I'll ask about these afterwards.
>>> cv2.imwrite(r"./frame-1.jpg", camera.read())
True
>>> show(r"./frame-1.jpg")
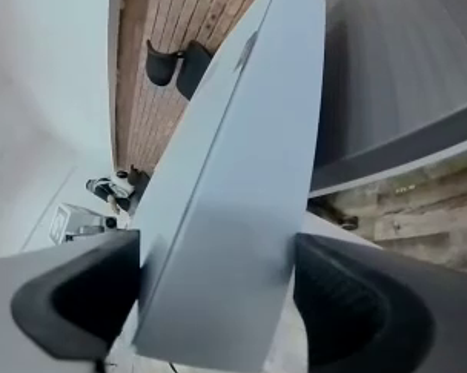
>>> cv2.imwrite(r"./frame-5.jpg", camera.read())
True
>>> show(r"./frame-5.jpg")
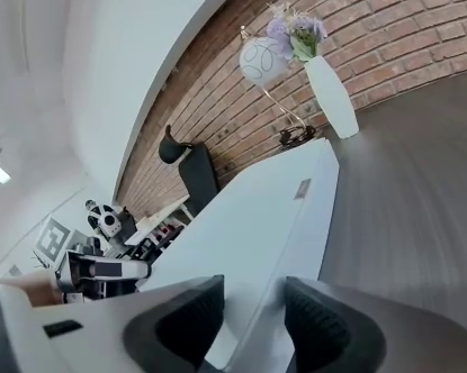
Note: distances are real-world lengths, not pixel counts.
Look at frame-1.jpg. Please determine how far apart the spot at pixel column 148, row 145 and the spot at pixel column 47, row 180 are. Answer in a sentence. The estimated distance from the spot at pixel column 47, row 180 to the spot at pixel column 148, row 145 is 2.48 m.
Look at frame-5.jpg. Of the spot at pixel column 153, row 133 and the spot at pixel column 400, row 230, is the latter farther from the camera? no
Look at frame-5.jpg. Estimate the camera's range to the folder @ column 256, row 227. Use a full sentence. The camera's distance to the folder @ column 256, row 227 comes out to 0.16 m.
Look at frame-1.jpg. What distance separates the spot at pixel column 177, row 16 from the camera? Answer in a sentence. The scene depth at the spot at pixel column 177, row 16 is 0.88 m.
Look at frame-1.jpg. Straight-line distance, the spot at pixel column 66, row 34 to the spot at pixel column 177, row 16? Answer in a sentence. The spot at pixel column 177, row 16 lies at a distance from the spot at pixel column 66, row 34 of about 0.79 m.
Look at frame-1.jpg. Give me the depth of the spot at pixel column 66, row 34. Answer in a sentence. The spot at pixel column 66, row 34 lies at roughly 1.01 m from the camera.
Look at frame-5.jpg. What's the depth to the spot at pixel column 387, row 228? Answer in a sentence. The spot at pixel column 387, row 228 is at a depth of 0.12 m.
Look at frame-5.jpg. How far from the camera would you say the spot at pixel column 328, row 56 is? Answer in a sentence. The estimated depth of the spot at pixel column 328, row 56 from the camera is 0.49 m.
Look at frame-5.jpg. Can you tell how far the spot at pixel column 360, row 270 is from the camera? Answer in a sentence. The z-distance from the camera to the spot at pixel column 360, row 270 is 0.11 m.
